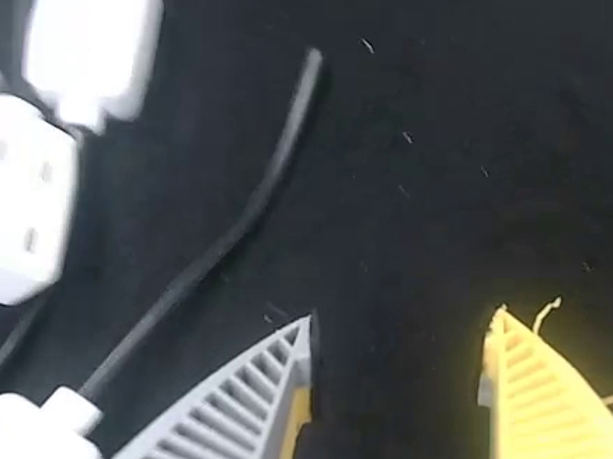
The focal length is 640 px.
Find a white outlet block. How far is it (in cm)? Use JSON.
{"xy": [14, 160], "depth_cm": 16.7}
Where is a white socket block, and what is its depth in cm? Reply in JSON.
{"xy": [91, 37], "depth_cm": 19.3}
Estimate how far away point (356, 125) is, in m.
0.224
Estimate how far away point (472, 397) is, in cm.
19.0
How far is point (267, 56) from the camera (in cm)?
23.0
